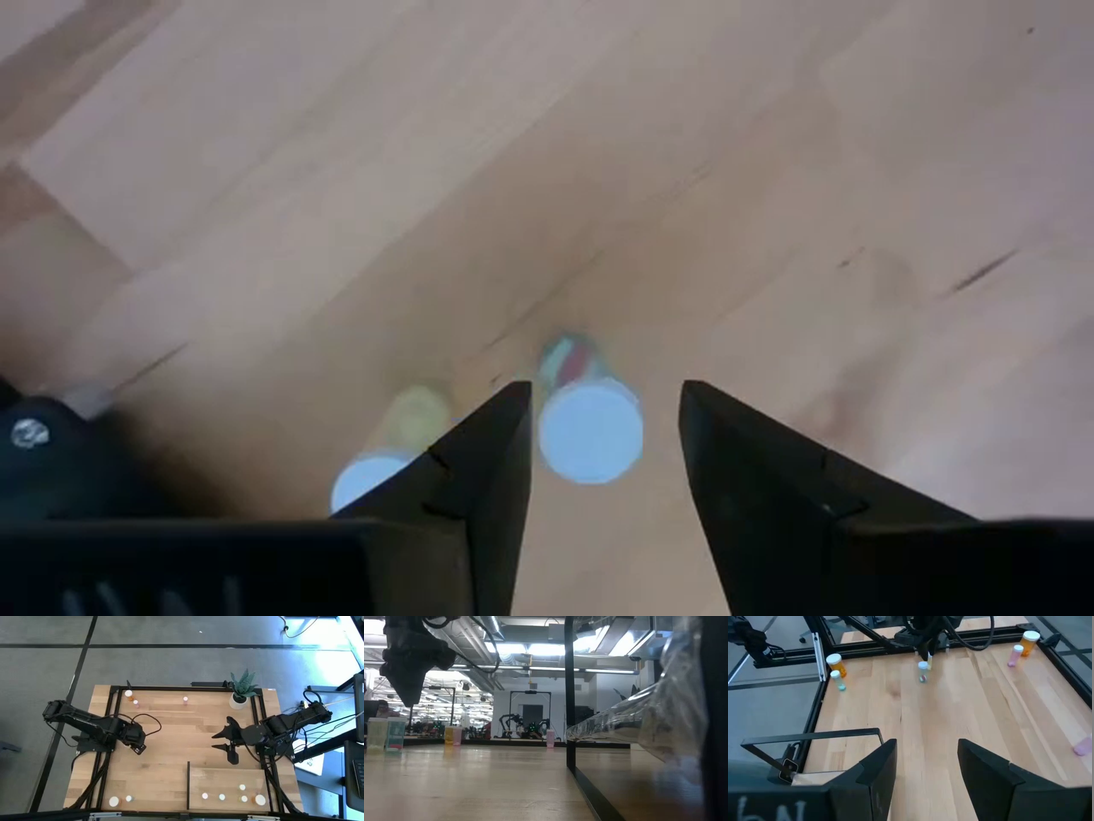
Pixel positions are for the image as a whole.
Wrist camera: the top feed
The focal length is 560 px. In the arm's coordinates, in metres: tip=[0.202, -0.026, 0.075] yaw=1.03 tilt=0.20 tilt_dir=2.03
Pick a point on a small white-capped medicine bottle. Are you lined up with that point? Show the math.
Small white-capped medicine bottle: at (588, 430)
Spot straight below the gripper: (579, 368)
Error right in the image ≈ 0.002 m
Error up in the image ≈ -0.014 m
Image right, in the arm's axes = (cos(yaw), sin(yaw)) = (cos(1.03), sin(1.03)) = (0.515, 0.857)
Image up, in the arm's axes = (-sin(yaw), cos(yaw)) = (-0.857, 0.515)
Move = error right * image right + error up * image up = 0.002 * (0.515, 0.857) + (-0.014) * (-0.857, 0.515) = (0.013, -0.005) m
New position = tip + move = (0.202, -0.026) + (0.013, -0.005) = (0.215, -0.031) m
Length of the move = sqrt(0.013^2 + (-0.005)^2) = 0.014 m
Lined up (within 0.02 m)? 0.014 < 0.02, so yes
